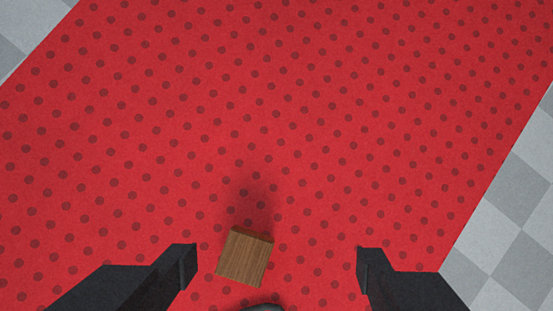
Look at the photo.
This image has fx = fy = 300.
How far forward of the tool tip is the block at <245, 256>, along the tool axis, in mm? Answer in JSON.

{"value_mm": 72}

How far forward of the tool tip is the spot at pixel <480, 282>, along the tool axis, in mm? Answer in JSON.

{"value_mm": 115}

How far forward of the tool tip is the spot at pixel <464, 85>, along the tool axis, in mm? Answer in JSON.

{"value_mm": 162}

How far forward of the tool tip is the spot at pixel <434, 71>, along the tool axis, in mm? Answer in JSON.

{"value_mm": 162}

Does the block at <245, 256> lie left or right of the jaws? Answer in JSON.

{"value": "left"}

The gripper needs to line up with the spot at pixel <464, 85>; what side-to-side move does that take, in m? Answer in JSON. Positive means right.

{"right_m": 0.151}

